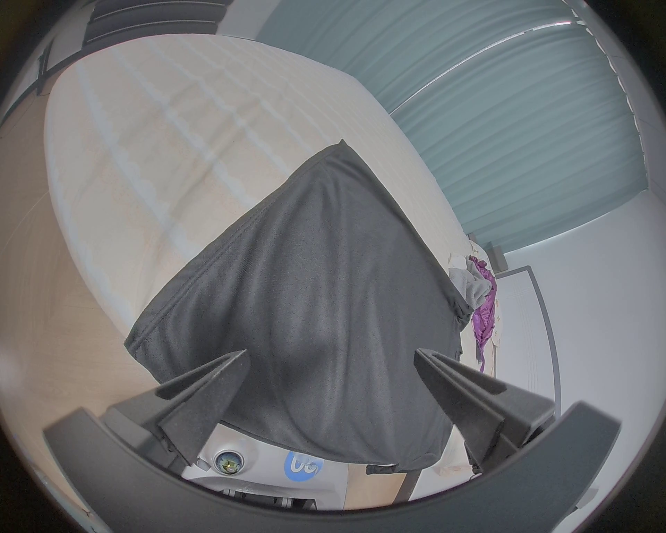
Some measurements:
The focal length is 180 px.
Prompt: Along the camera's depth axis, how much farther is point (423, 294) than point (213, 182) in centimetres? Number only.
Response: 19.5

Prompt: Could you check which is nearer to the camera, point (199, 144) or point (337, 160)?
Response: point (199, 144)

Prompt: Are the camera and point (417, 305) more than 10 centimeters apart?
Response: Yes

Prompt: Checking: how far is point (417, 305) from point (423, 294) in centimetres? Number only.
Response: 4.3

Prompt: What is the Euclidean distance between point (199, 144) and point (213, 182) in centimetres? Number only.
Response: 5.7

